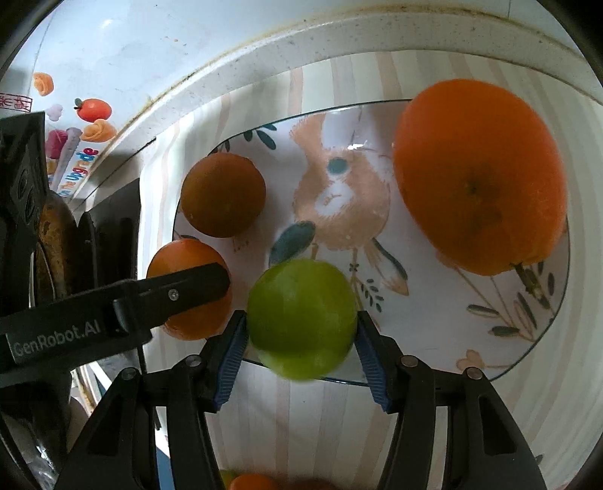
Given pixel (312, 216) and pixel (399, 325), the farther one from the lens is pixel (312, 216).
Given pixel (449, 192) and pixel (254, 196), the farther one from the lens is pixel (254, 196).
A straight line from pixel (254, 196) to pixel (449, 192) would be 0.104 meters long.
